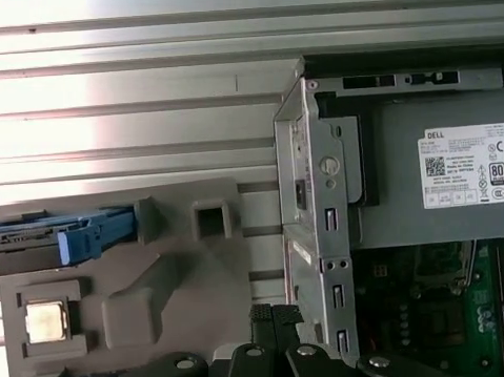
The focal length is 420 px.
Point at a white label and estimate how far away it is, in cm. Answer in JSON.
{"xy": [495, 163], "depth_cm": 22.3}
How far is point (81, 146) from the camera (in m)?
0.378
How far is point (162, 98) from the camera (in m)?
0.381
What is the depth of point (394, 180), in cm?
22.1
